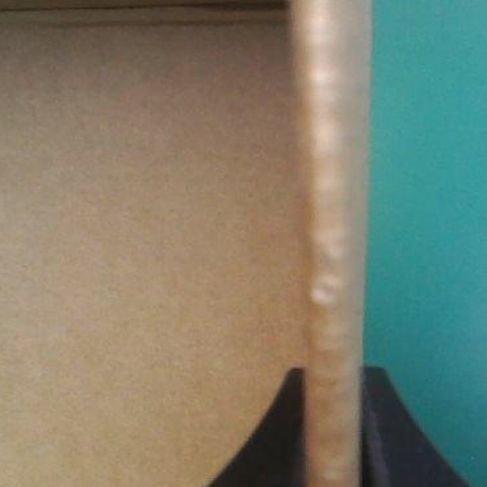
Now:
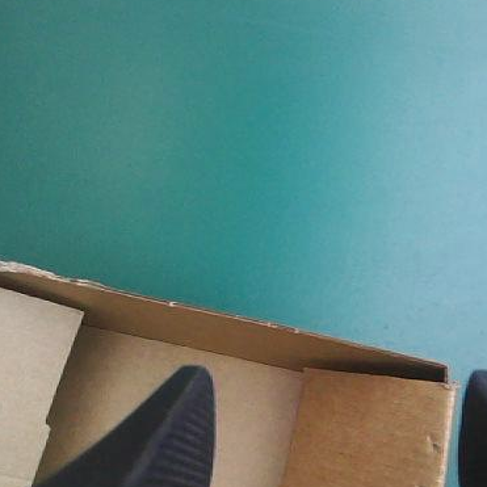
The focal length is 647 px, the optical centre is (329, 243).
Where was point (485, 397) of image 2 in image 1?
on the gripper
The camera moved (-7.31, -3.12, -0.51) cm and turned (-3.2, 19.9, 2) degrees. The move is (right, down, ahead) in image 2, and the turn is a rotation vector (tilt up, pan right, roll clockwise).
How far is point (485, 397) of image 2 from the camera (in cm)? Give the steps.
Same point in image 1: it moves with the camera, so can't triangulate
Depth by eye ≈ 10.6 cm
